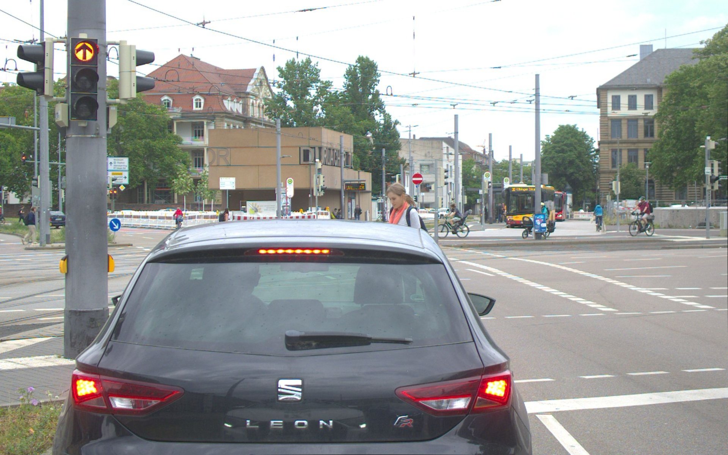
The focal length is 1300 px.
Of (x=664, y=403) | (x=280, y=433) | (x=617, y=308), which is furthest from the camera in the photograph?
(x=617, y=308)

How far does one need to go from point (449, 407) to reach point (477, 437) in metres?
0.16

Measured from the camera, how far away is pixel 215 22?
28187mm

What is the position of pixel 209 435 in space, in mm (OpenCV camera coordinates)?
(-485, 673, 4143)

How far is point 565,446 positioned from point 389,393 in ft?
14.4

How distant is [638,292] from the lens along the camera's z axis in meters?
24.7

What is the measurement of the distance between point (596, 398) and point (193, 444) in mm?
7072

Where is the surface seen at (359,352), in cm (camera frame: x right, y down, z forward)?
(-1, 43, 433)

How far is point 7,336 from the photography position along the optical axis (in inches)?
629

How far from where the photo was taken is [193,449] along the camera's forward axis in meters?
4.18

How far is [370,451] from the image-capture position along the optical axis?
13.7 feet

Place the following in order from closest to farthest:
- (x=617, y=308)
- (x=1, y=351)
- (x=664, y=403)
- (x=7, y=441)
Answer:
(x=7, y=441), (x=664, y=403), (x=1, y=351), (x=617, y=308)

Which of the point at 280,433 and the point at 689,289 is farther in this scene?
the point at 689,289

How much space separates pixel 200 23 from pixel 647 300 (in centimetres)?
1116

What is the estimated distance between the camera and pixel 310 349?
13.9 feet

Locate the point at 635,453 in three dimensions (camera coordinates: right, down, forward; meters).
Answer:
(1.74, 1.46, 8.26)

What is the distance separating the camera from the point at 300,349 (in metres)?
4.28

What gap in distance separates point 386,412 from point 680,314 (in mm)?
16779

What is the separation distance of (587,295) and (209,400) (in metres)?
20.2

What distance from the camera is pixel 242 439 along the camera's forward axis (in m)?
4.20

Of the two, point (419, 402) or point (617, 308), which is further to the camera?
point (617, 308)

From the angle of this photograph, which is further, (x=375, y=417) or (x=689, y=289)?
(x=689, y=289)

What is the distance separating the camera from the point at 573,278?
28337mm
